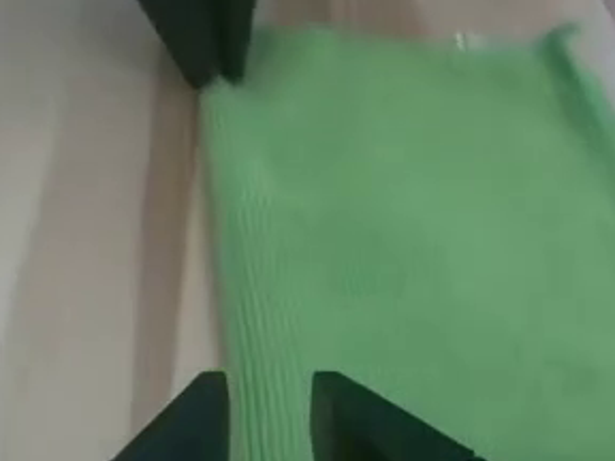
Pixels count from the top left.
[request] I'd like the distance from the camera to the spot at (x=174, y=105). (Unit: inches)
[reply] 9.0
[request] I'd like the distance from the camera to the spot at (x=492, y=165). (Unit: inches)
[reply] 9.8
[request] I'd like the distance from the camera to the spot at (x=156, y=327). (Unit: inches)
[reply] 6.9
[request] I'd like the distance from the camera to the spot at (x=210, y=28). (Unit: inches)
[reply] 8.9
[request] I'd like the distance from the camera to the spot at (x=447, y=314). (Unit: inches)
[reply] 8.0
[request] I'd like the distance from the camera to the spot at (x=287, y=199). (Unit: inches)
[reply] 8.4
